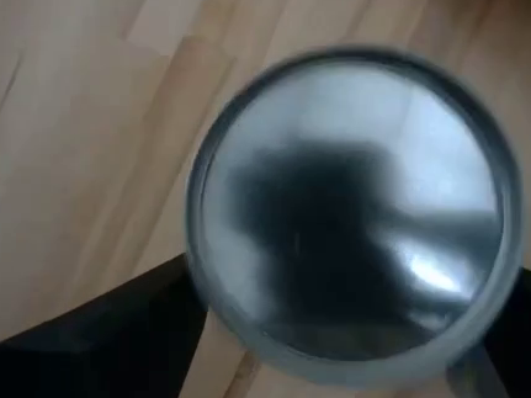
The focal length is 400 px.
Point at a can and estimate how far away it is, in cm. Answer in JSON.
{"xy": [350, 211], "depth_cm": 7.3}
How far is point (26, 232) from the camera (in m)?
0.167
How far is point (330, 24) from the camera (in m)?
0.168
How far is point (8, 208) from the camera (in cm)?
16.7
